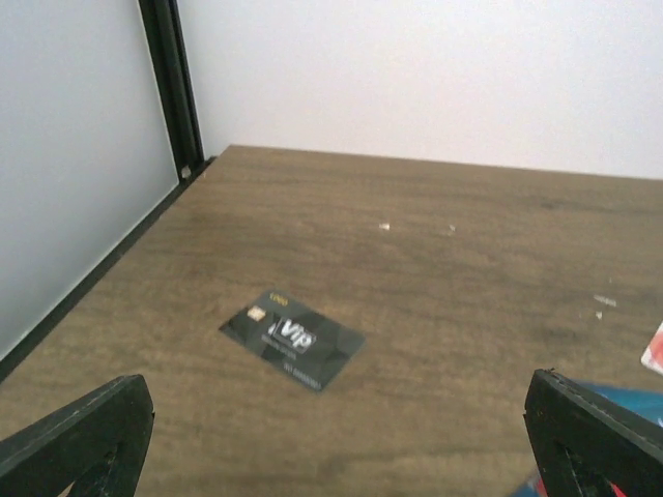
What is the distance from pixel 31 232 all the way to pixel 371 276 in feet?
0.909

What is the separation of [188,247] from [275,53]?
0.849 ft

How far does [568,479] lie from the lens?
0.262ft

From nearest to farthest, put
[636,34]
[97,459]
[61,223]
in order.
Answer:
[97,459]
[61,223]
[636,34]

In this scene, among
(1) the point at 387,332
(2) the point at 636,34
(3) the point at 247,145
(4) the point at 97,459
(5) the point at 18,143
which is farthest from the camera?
(3) the point at 247,145

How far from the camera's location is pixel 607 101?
0.437m

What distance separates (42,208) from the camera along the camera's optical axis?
0.333 m

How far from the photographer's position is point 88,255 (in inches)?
15.38

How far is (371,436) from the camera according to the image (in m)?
0.214

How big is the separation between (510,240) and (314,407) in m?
0.240

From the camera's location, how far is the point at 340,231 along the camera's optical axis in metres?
0.373

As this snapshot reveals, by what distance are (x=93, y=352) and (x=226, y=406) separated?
99 millimetres

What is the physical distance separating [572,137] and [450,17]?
0.196 m

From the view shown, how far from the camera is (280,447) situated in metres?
0.208

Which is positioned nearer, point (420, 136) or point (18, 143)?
point (18, 143)

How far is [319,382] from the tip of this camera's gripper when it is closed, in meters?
0.152

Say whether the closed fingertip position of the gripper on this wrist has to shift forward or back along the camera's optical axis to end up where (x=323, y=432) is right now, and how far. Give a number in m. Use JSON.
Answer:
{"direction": "forward", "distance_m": 0.120}

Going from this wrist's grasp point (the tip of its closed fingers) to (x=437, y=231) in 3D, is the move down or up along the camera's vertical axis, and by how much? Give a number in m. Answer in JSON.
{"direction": "up", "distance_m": 0.054}

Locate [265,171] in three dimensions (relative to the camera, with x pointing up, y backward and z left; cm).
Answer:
(9.4, -47.1, 8.1)

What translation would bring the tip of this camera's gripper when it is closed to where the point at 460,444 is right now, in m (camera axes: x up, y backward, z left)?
(-0.066, -0.115, -0.065)

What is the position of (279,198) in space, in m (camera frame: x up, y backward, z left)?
(0.056, -0.421, 0.058)

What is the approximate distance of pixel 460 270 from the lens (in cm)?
32.9

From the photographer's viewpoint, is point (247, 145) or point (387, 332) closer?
point (387, 332)

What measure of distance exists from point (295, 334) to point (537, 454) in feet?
0.638

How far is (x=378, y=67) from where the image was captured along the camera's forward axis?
0.454 m

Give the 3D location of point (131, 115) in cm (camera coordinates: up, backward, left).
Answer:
(14.7, -43.3, 22.0)
